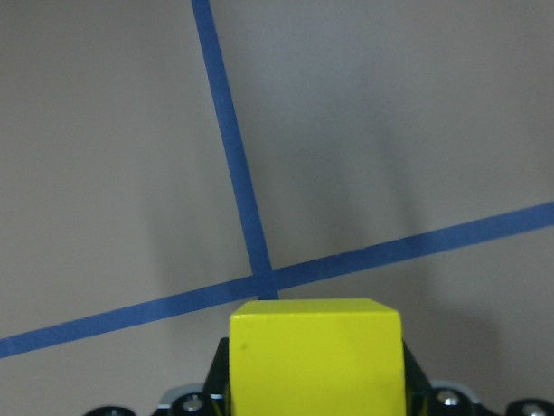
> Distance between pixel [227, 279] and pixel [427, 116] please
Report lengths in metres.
Looks like 0.127 metres.
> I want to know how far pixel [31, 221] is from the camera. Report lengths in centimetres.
Pixel [31, 221] sits about 23.6 centimetres away.
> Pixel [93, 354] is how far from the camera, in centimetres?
Its depth is about 22.2 centimetres.
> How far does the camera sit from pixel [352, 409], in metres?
Close to 0.130 metres.
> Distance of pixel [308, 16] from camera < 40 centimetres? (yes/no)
Yes.
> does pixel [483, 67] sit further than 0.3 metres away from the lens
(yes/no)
No.
